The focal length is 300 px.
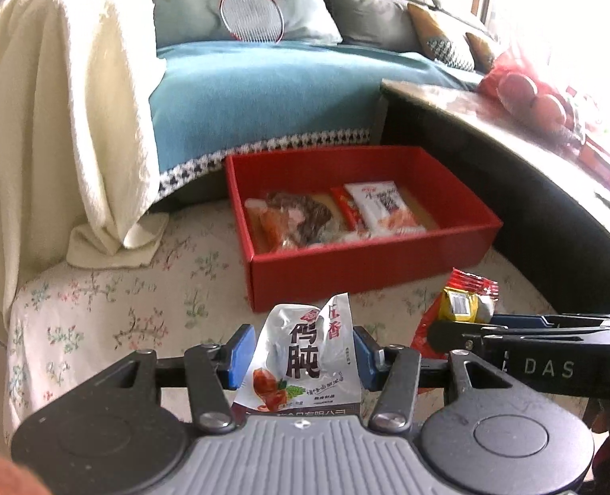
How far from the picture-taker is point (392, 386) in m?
0.074

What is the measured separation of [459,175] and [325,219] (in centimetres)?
22.0

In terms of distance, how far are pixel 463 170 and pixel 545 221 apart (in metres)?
0.141

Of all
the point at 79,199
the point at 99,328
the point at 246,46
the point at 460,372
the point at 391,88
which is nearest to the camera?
the point at 460,372

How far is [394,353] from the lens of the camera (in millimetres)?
100

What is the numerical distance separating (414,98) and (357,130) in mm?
108

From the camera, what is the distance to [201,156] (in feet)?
1.052

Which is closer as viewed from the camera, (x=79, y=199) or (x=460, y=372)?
(x=460, y=372)

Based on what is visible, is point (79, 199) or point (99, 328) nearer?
point (99, 328)

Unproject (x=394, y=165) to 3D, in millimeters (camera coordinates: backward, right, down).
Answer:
(-420, 133, -122)

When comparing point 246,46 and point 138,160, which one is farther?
point 246,46

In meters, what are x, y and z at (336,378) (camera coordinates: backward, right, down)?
(-0.124, 0.014, 0.058)

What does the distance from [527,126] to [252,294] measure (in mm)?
622

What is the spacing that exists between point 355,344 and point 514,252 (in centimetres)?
35.1

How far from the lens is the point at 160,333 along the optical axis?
0.773ft

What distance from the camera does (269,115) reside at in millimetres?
347

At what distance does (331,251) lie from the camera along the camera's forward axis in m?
0.235

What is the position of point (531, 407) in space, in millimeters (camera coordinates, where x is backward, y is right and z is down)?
(-52, 59, 40)

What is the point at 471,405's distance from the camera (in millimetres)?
59

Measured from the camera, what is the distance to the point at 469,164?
0.361m

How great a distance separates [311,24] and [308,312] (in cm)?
104.0

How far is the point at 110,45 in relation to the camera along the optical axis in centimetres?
18.8

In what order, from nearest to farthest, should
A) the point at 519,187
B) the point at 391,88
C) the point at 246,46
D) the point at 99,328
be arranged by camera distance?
the point at 99,328 < the point at 519,187 < the point at 391,88 < the point at 246,46
